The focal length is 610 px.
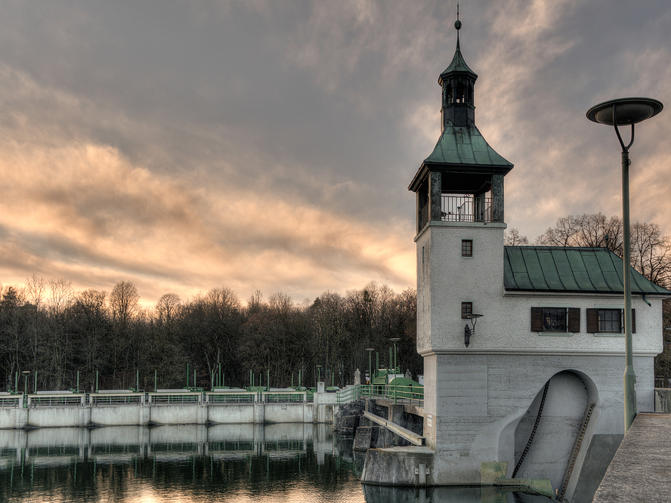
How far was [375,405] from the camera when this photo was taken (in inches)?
2004

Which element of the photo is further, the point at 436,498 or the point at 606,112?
the point at 436,498

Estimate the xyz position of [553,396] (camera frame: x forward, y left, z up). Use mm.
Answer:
(28015, -10092, -6730)

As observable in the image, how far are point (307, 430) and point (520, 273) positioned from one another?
39.8 meters

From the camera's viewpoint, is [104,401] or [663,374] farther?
[104,401]

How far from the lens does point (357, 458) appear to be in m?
41.8

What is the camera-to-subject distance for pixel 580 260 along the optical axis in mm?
29742

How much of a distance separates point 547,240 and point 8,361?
6845 cm

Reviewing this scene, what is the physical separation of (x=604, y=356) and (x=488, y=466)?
7225 millimetres

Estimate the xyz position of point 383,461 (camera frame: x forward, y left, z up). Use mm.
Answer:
(28028, -2212, -9633)

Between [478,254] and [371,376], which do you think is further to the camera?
[371,376]

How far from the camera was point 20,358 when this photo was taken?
265 feet

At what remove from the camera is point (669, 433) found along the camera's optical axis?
9838mm

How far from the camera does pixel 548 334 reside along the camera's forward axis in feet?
90.2

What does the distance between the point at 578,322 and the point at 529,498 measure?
8029 millimetres

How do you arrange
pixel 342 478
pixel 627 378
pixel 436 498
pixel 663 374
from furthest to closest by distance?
1. pixel 663 374
2. pixel 342 478
3. pixel 436 498
4. pixel 627 378

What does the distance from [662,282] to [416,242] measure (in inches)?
1145

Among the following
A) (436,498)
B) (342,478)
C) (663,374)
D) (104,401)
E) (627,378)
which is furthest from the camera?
(104,401)

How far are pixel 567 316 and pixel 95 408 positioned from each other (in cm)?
5264

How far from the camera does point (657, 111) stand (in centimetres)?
1172

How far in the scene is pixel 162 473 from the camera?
123 ft

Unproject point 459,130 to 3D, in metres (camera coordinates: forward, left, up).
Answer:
(31.32, -6.41, 6.25)

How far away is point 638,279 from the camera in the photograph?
94.1 ft
